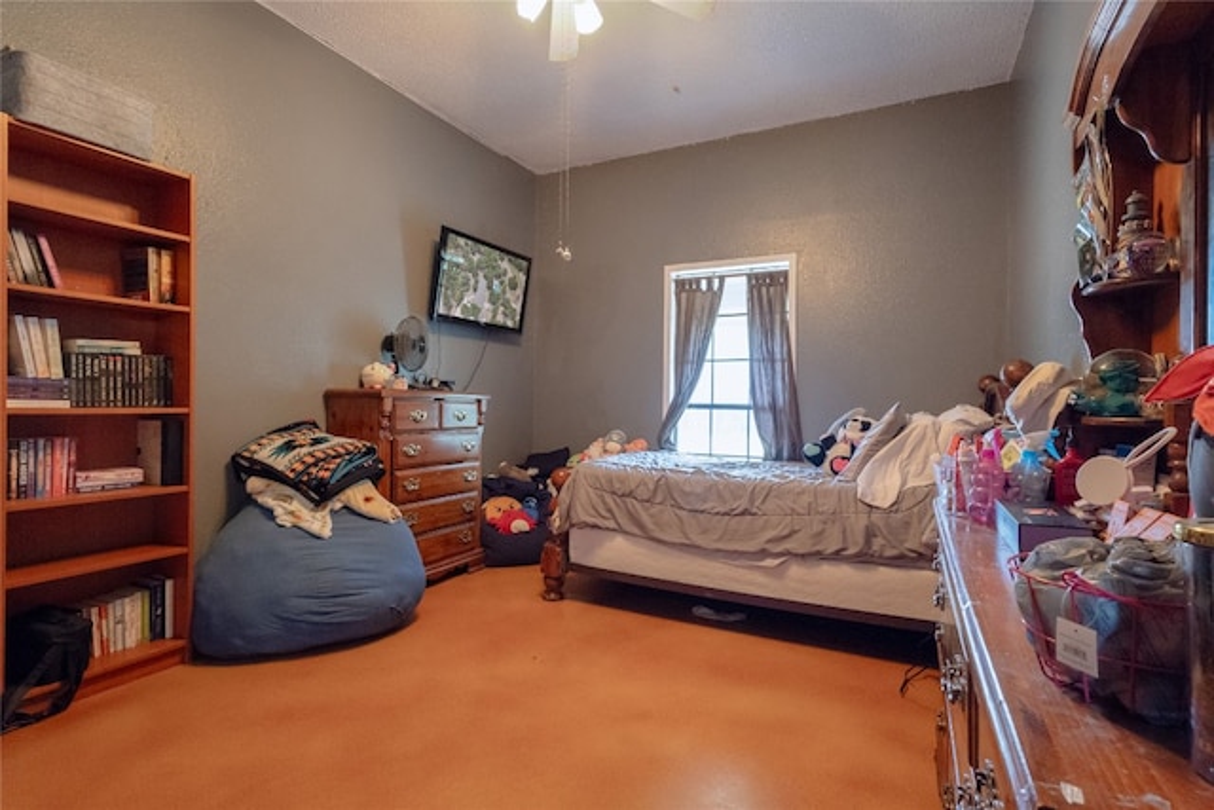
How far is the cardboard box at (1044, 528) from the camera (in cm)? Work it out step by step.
Edges: (995, 527), (1094, 527)
Actual size ≈ 17.0 cm
Size in pixels = 1094 - 995 = 99 px
Focal length ≈ 560 px
Distance from the camera = focal length * actual size / size in pixels = 560 * 17.0 / 99 = 96.2 cm
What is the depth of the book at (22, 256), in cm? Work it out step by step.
Edges: (16, 228), (26, 284)
Actual size ≈ 19.4 cm
Size in pixels = sqrt((26 - 16)^2 + (284 - 228)^2) = 57 px
Distance from the camera = focal length * actual size / size in pixels = 560 * 19.4 / 57 = 190.6 cm
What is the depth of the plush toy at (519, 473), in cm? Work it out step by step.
Edges: (496, 467), (536, 476)
Actual size ≈ 30.5 cm
Size in pixels = sqrt((536 - 496)^2 + (476 - 467)^2) = 41 px
Distance from the camera = focal length * actual size / size in pixels = 560 * 30.5 / 41 = 416.6 cm
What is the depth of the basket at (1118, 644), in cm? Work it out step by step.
Edges: (1015, 558), (1186, 720)
Actual size ≈ 19.8 cm
Size in pixels = sqrt((1186 - 1015)^2 + (720 - 558)^2) = 236 px
Distance from the camera = focal length * actual size / size in pixels = 560 * 19.8 / 236 = 47.0 cm
